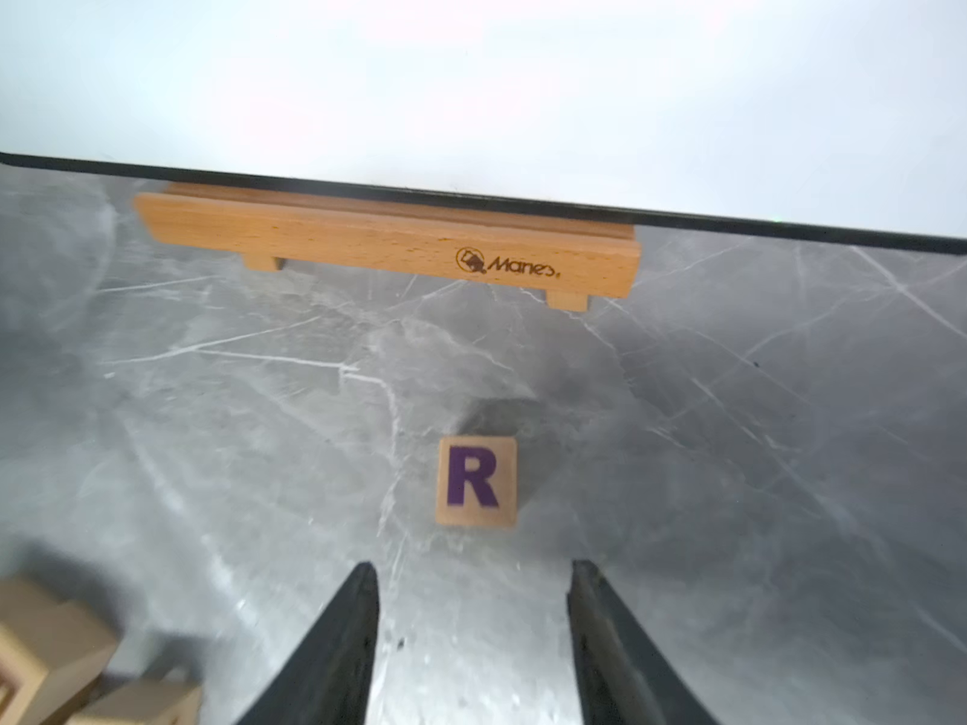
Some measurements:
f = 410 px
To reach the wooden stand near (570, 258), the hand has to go right.
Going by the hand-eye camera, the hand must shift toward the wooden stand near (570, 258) up.
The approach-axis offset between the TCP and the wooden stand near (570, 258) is 7.3 cm.
